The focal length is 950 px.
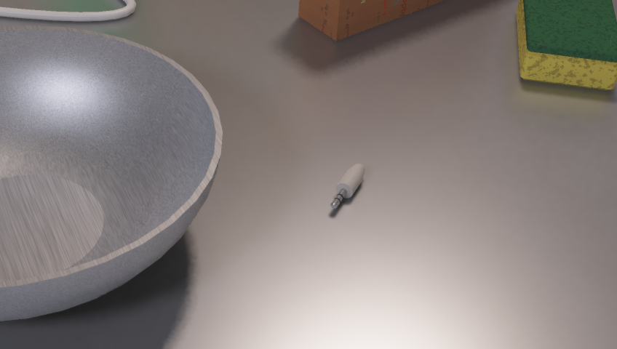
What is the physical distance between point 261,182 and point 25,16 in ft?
0.703

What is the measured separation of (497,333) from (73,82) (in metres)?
0.248

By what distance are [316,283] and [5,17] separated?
0.296 metres

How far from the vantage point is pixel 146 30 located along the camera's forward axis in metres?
0.602

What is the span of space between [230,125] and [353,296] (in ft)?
0.465

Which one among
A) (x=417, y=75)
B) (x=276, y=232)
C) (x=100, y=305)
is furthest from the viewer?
(x=417, y=75)

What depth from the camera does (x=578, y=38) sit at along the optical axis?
576 millimetres

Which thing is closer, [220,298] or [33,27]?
[220,298]

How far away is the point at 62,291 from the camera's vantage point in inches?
14.14

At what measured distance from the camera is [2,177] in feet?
1.560

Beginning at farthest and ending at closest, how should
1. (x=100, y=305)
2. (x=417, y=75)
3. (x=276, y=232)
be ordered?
(x=417, y=75) > (x=276, y=232) > (x=100, y=305)

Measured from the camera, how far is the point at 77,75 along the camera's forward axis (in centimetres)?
49.5

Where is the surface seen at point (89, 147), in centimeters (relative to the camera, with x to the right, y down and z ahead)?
(-11.2, -1.4, 48.9)

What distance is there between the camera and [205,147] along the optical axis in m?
0.444

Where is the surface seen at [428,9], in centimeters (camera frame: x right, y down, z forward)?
(8.2, -11.2, 64.8)

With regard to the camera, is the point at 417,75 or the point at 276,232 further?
the point at 417,75

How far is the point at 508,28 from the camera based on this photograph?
0.634 meters

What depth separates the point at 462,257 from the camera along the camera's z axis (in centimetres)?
45.8

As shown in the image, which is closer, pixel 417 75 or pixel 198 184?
pixel 198 184

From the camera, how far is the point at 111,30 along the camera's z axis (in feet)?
1.965

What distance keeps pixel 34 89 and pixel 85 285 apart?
16.8cm

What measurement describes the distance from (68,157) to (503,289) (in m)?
0.226

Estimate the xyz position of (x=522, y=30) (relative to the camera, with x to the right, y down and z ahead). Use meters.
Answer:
(0.135, -0.091, 0.605)
